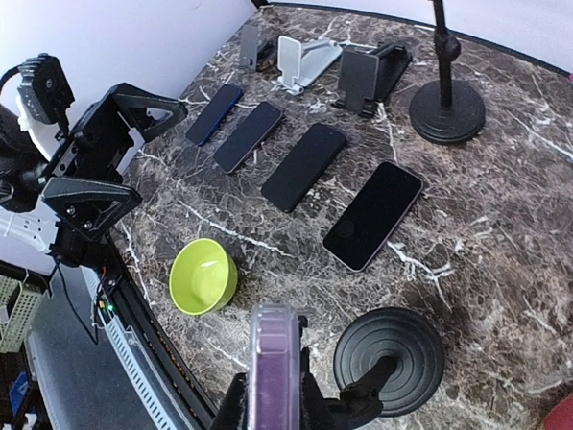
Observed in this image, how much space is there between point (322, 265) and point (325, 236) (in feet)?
0.13

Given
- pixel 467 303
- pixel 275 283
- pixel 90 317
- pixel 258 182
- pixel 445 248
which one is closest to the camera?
pixel 467 303

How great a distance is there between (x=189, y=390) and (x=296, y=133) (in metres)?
0.45

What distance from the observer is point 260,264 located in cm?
47.4

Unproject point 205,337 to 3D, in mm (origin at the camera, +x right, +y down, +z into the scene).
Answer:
(-122, 187, 469)

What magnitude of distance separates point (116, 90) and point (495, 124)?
46.0 cm

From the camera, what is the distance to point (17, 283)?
0.83 metres

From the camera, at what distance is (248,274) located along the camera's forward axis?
477mm

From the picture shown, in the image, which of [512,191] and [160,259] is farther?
[160,259]

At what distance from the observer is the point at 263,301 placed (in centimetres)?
44.9

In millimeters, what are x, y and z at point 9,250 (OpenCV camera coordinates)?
(-743, 92, 661)

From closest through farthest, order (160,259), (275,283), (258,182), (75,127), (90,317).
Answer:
1. (75,127)
2. (275,283)
3. (258,182)
4. (160,259)
5. (90,317)

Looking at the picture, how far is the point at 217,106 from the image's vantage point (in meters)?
0.66

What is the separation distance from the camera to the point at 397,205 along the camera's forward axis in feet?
1.31

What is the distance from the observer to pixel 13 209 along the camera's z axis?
0.30 m

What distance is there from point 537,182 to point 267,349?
16.48 inches

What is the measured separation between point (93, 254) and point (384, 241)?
57.8 centimetres

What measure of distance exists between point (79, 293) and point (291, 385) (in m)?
0.80

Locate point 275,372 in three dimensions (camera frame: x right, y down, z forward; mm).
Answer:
(-2, 34, 65)

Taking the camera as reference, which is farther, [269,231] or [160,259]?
[160,259]

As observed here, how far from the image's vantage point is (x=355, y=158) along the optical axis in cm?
46.5

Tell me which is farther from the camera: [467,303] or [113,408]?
[113,408]

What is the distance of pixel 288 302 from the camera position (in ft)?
1.41
